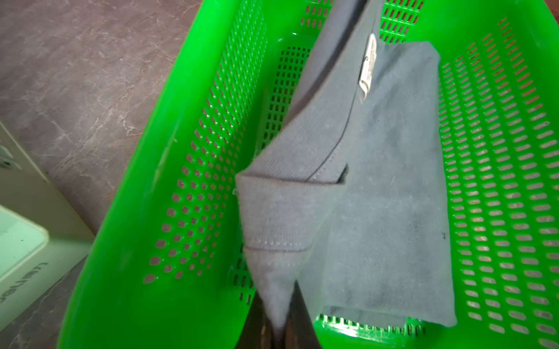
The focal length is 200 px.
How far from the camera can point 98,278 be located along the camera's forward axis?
0.243 ft

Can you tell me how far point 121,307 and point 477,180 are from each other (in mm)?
261

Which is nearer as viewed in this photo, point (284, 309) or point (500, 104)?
point (284, 309)

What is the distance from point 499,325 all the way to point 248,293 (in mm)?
185

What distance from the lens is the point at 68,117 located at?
7.91 inches

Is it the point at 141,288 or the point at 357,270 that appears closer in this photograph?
the point at 141,288

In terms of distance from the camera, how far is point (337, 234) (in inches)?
6.53

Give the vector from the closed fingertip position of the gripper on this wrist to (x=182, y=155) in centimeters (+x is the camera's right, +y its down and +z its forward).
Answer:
(-5.2, -6.0, 1.3)

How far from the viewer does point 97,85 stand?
0.711 ft

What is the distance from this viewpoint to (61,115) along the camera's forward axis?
7.93 inches

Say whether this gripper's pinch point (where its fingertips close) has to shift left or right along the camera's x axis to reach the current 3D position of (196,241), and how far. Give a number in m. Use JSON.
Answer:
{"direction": "left", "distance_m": 0.052}

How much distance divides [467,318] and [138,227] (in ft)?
0.785

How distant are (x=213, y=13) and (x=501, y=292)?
272 mm

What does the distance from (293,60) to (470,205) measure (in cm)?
22.9

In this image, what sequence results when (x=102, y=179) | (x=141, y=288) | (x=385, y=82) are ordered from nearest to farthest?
1. (x=141, y=288)
2. (x=102, y=179)
3. (x=385, y=82)

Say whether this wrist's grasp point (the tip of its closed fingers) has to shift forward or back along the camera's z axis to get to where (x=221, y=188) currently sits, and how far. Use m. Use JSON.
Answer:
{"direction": "forward", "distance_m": 0.055}

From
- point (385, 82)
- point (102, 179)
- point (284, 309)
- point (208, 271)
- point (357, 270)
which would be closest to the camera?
point (284, 309)

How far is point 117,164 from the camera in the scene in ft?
0.621

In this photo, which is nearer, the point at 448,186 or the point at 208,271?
the point at 208,271

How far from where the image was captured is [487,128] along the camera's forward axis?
0.173 metres

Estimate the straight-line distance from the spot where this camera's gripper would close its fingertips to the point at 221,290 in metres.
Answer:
0.083

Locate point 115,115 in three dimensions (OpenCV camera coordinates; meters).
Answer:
(-0.171, -0.056, 0.206)

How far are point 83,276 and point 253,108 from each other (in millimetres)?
168

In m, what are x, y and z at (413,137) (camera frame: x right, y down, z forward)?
(0.140, -0.034, 0.203)

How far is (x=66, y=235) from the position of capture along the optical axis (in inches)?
5.49

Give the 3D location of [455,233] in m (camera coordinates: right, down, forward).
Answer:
(0.161, 0.052, 0.177)

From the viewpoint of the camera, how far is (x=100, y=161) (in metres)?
0.189
